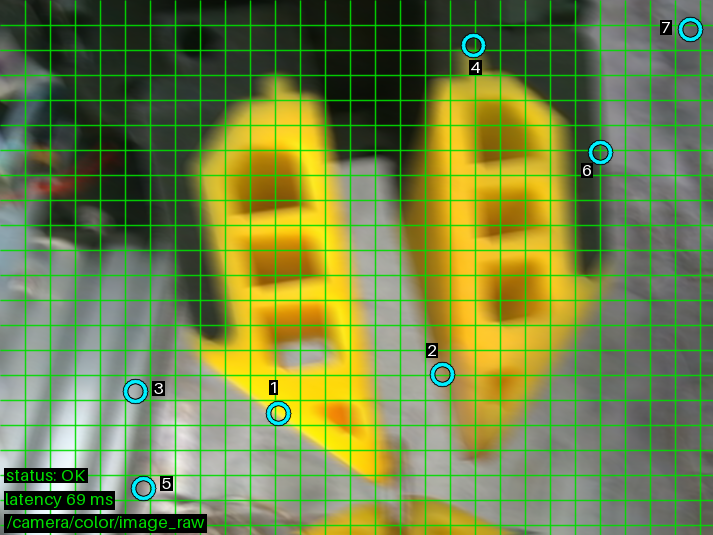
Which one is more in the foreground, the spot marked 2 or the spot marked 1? spot marked 1
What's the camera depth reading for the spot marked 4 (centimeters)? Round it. 9
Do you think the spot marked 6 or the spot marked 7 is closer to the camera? spot marked 6
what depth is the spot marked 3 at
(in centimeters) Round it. 30
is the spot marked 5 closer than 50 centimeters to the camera yes
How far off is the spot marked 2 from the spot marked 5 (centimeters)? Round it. 21
